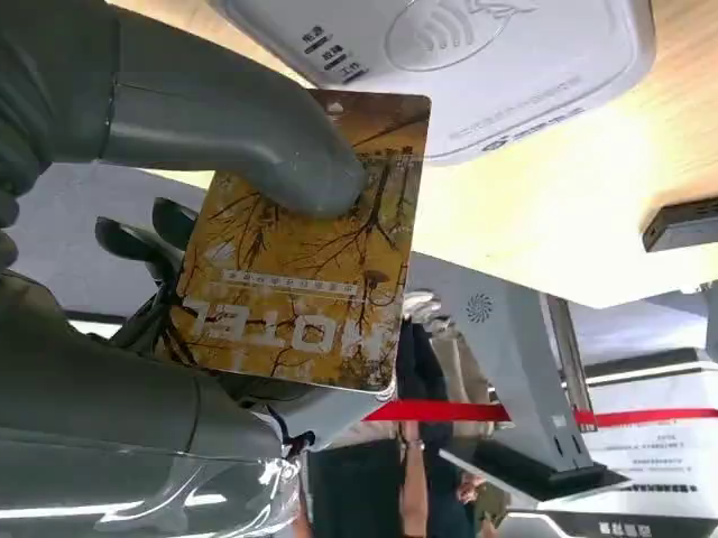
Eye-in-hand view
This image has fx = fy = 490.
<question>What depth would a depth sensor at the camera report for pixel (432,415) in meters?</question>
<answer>Approximately 1.23 m</answer>
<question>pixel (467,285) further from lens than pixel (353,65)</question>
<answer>Yes</answer>
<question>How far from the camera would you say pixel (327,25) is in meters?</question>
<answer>Approximately 0.13 m</answer>
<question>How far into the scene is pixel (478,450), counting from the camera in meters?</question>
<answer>Approximately 1.33 m</answer>
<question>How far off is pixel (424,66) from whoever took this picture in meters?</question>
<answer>Approximately 0.14 m</answer>
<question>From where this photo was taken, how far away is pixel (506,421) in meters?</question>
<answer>Approximately 1.37 m</answer>
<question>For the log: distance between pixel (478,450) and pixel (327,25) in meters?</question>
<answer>Approximately 1.37 m</answer>
